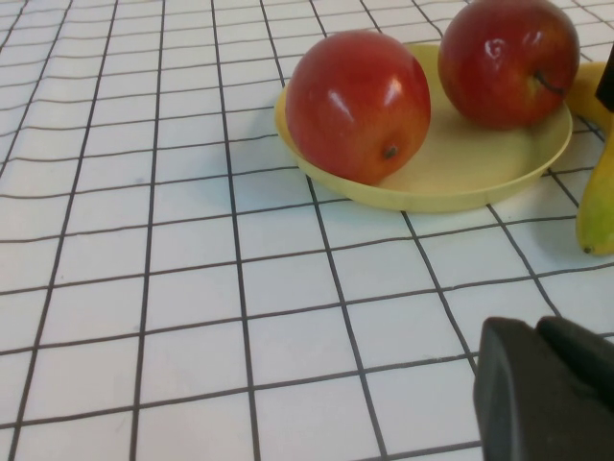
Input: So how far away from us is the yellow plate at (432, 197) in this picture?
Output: About 30.0 cm
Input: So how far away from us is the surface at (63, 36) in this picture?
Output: About 51.0 cm
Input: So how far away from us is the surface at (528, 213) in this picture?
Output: About 31.0 cm
